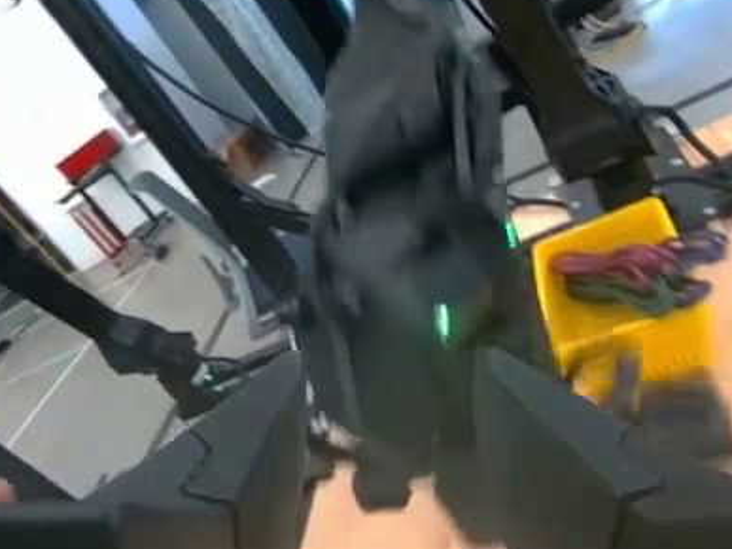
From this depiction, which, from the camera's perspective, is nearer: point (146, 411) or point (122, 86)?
point (122, 86)

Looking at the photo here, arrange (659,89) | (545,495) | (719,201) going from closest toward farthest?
1. (545,495)
2. (719,201)
3. (659,89)

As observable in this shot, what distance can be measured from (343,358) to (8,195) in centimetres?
556.2

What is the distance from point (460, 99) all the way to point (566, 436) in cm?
20.3

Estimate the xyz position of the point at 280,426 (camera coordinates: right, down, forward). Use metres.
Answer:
(-0.011, 0.019, 0.077)

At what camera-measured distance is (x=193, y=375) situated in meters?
0.833

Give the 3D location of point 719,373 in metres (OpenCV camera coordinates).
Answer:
(0.256, 0.072, 0.456)

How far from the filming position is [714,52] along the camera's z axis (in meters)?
2.718

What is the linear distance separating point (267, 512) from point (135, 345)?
77.2 cm

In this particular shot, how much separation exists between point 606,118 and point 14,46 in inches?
207.00

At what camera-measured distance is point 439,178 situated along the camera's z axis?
0.829 ft

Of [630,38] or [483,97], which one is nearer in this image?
[483,97]

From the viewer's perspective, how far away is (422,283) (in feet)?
0.732

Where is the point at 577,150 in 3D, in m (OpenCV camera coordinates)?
(0.190, -0.112, 0.561)

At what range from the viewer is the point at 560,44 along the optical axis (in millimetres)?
494

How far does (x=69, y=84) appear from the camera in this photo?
15.641 ft

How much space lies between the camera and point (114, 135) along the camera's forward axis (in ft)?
16.268

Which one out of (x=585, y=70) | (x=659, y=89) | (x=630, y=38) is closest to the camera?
(x=585, y=70)

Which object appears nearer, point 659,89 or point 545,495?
point 545,495

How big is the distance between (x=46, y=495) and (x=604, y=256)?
2.585 meters

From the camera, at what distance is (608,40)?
3.494 m

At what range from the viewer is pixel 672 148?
0.667 metres

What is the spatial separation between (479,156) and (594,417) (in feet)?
0.601
